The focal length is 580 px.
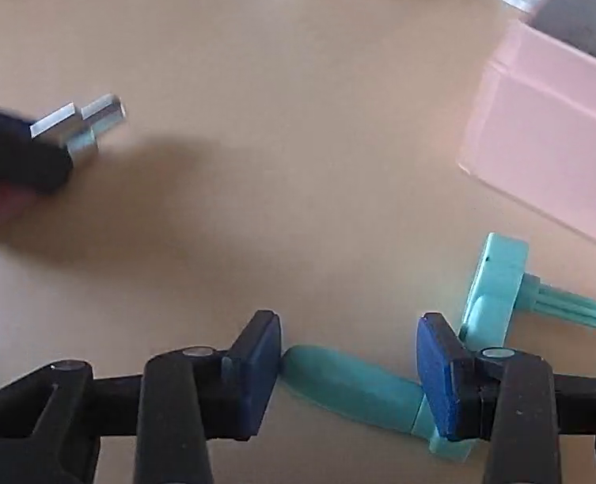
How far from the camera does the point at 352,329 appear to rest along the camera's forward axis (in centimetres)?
18.1

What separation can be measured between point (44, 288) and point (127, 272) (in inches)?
1.16

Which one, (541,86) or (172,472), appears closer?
(172,472)

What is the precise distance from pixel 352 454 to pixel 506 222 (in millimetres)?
105

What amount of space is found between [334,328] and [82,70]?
173 mm

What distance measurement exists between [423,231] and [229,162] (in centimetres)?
7.7

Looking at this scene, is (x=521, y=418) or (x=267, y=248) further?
(x=267, y=248)

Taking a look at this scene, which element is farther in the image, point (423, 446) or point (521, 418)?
point (423, 446)

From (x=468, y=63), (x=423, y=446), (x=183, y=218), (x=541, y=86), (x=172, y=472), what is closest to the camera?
(x=172, y=472)

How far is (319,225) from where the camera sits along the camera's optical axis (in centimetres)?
20.6

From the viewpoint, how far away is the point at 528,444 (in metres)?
0.068

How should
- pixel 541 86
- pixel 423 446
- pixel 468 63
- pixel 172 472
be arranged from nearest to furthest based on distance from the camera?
pixel 172 472, pixel 423 446, pixel 541 86, pixel 468 63

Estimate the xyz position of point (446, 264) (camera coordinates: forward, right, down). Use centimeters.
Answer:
(19.7, 5.0, 0.8)

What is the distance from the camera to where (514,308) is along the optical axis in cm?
18.1

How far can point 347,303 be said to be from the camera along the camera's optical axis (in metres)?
0.187

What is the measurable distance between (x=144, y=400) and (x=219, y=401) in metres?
0.017

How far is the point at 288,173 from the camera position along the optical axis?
221mm

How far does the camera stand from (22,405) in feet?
0.263

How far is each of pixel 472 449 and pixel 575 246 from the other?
0.093 meters

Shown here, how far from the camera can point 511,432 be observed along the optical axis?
7.1 centimetres

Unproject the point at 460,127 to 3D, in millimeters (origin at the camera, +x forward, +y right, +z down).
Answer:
(240, 69, -48)

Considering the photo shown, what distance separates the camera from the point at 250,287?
0.620 ft

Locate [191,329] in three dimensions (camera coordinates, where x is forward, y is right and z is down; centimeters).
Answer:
(17.9, -3.3, 2.7)
